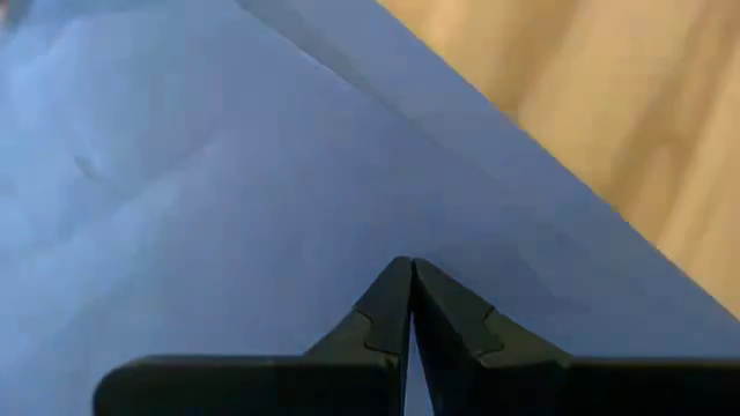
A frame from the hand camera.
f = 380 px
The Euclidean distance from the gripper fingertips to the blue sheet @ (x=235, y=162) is 5.8 cm.
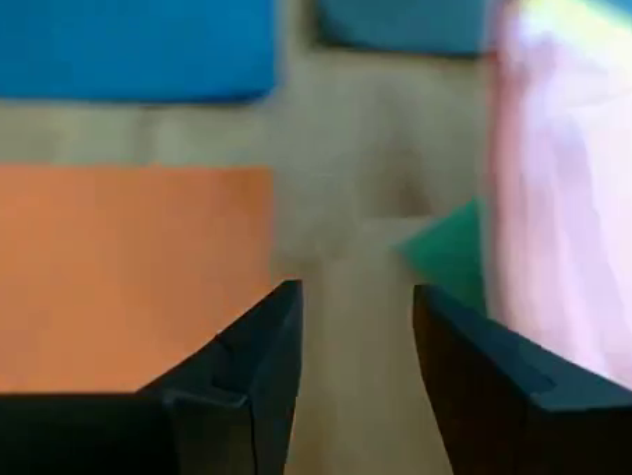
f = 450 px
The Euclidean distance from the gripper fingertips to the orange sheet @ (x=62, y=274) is 13.4 cm.
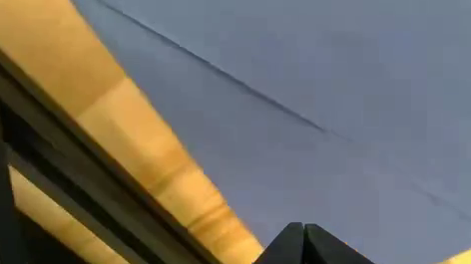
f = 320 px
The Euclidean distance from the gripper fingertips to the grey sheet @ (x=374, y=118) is 6.6 cm.
